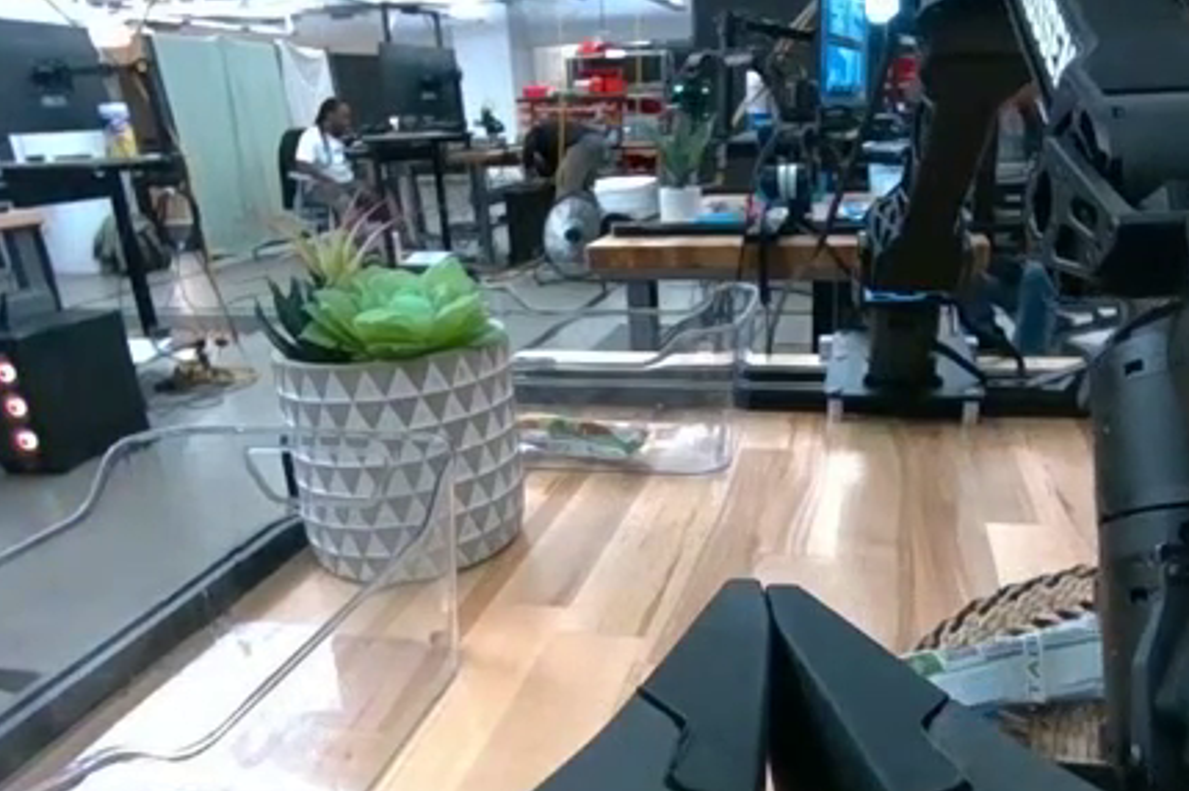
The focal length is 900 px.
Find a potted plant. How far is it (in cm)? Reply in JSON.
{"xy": [391, 344], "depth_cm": 46.4}
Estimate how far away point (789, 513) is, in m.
0.58
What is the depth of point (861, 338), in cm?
85.9
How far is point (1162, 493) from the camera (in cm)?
21.6
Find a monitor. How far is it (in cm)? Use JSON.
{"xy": [29, 62], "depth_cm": 371.5}
